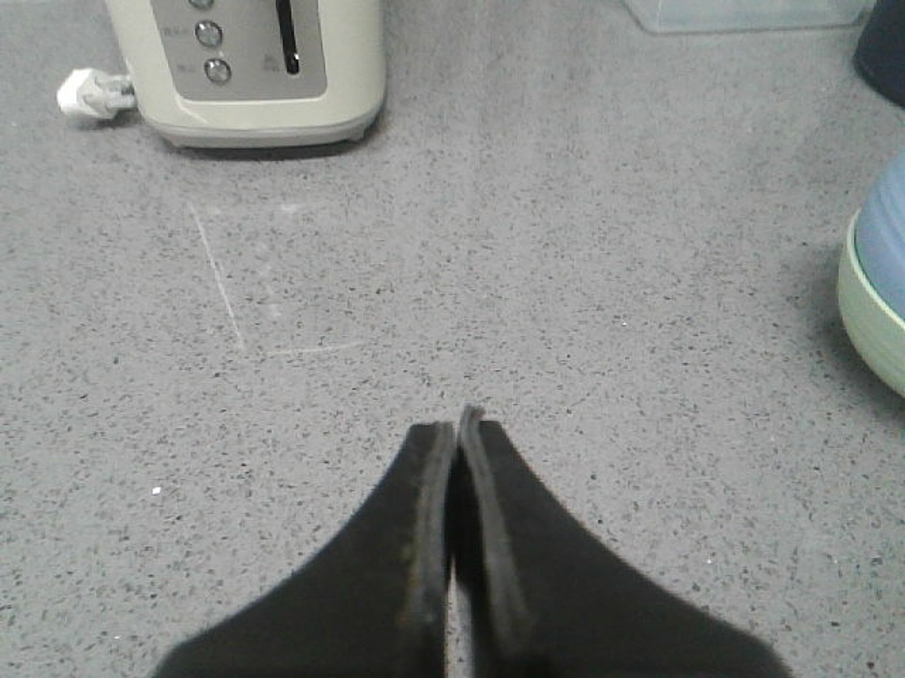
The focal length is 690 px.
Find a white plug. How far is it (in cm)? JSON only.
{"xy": [89, 95], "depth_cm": 43.8}
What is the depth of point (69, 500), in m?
0.276
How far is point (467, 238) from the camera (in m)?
0.390
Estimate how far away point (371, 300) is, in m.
0.354
